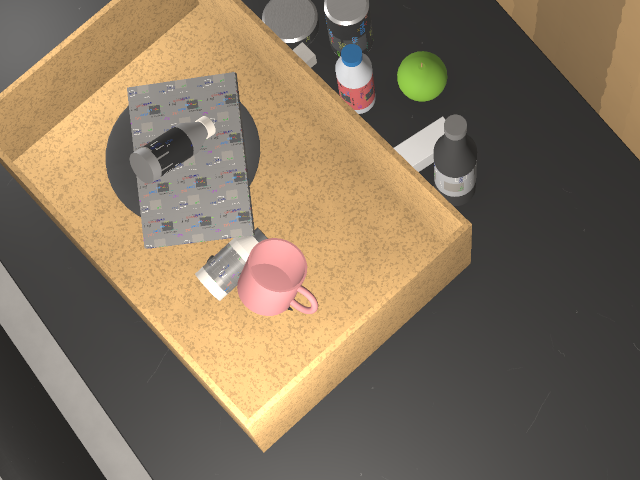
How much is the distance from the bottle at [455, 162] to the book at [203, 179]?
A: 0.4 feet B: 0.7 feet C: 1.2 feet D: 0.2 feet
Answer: C
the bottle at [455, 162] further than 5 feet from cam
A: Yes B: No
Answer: A
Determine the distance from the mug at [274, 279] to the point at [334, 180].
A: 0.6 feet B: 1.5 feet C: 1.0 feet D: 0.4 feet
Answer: A
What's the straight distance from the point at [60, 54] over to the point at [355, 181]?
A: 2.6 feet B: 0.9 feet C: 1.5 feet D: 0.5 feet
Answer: C
